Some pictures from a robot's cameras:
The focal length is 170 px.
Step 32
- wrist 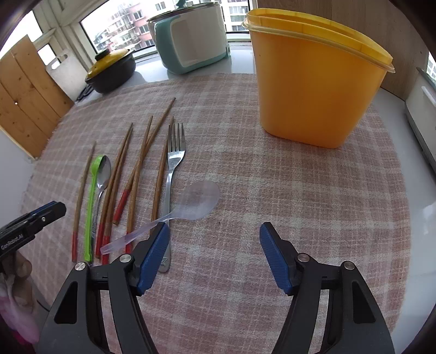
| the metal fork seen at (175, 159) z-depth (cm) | 20.1 |
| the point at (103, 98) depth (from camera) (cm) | 34.7 |
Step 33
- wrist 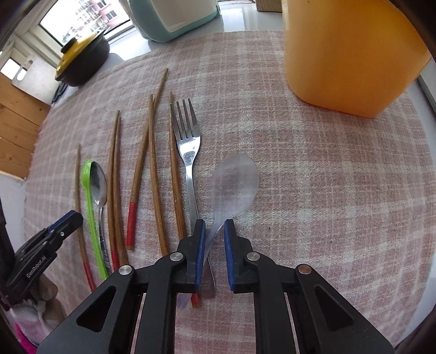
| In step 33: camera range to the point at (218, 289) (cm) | 11.8 |
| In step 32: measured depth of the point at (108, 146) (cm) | 24.4 |
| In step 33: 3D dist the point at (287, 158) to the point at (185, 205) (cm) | 9.4 |
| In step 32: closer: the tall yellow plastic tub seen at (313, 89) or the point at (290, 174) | tall yellow plastic tub seen at (313, 89) |
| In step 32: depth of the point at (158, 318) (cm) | 12.4 |
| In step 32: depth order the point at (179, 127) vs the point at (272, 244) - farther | point at (179, 127) |
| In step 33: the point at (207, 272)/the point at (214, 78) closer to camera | point at (207, 272) |
